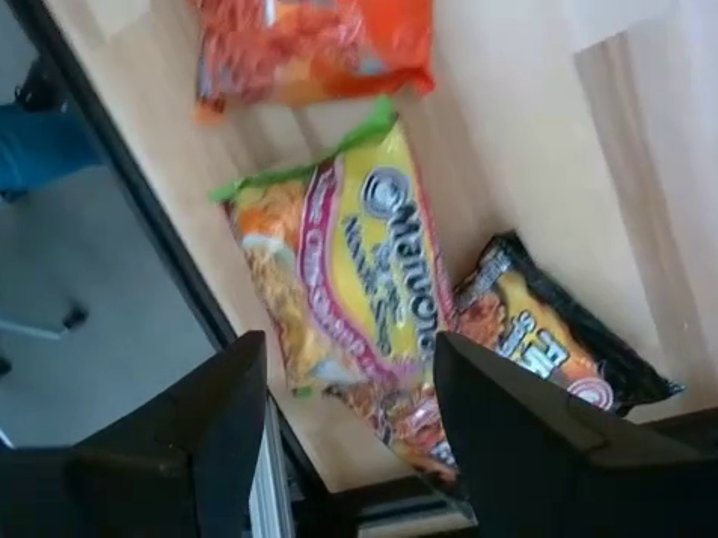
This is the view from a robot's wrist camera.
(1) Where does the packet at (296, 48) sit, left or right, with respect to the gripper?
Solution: left
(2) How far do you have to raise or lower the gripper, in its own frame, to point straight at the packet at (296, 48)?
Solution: 2.9 inches up
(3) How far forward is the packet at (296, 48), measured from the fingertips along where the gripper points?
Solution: 5.5 inches
